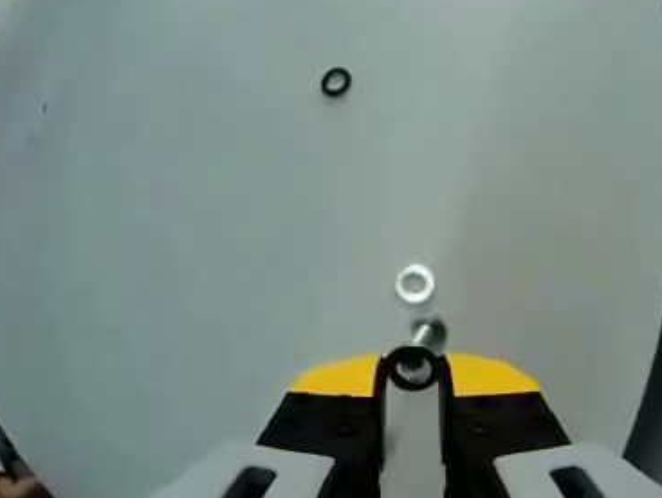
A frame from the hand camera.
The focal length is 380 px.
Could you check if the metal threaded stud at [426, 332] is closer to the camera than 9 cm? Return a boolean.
False
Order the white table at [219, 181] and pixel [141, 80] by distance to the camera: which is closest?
The white table at [219, 181]
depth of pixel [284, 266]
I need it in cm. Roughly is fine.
Approximately 22 cm
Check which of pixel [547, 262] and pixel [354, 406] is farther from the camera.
Pixel [547, 262]
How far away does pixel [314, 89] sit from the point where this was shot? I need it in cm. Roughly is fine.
Approximately 22 cm
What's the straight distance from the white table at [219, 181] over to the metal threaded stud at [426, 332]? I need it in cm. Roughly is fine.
Approximately 15 cm
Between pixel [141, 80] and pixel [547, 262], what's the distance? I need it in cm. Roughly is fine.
Approximately 33 cm
